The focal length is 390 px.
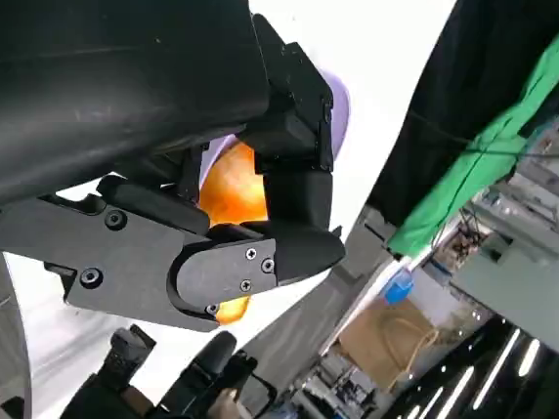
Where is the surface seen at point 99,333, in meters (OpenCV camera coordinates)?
(-0.169, 0.117, 0.355)

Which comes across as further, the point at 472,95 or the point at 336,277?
the point at 336,277

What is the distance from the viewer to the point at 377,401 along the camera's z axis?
4.160m

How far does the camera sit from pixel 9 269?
235 millimetres

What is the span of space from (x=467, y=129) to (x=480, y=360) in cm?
417.1

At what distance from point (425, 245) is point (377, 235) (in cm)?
12.1

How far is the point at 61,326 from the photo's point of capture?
1.009 feet

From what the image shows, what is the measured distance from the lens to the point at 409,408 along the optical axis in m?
4.067

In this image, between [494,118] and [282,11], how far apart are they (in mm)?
587

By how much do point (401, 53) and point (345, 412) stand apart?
415.2 centimetres

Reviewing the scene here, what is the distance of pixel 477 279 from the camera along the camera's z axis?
1184mm

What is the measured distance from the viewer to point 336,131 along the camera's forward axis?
39.0 centimetres

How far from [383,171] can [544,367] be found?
3521 millimetres

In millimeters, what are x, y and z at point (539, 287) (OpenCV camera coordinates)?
(795, 240, 1166)

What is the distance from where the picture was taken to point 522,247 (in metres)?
1.303

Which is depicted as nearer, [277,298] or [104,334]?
[104,334]

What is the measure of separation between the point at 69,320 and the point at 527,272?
1.319 m

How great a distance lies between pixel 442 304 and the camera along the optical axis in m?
4.565

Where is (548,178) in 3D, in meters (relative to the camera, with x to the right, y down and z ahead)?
(3.424, -0.400, 4.886)

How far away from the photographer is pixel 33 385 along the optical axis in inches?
12.94

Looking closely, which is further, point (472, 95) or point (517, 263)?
point (517, 263)

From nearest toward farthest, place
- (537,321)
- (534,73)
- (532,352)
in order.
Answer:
(534,73)
(537,321)
(532,352)

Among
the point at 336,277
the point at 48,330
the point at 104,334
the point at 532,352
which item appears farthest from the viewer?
the point at 532,352
